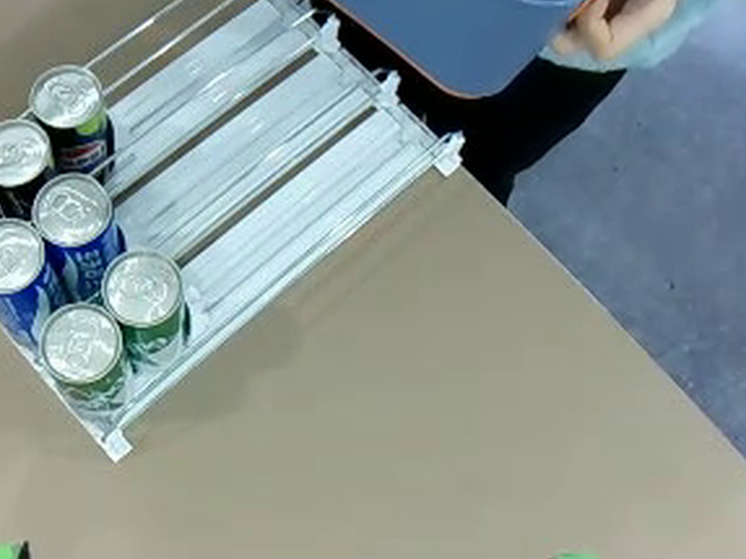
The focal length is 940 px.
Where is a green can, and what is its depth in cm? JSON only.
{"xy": [84, 360], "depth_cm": 57.0}
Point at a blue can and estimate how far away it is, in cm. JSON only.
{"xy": [79, 230], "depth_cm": 59.3}
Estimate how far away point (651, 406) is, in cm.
72.9
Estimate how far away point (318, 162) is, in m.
0.769
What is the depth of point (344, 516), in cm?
69.1
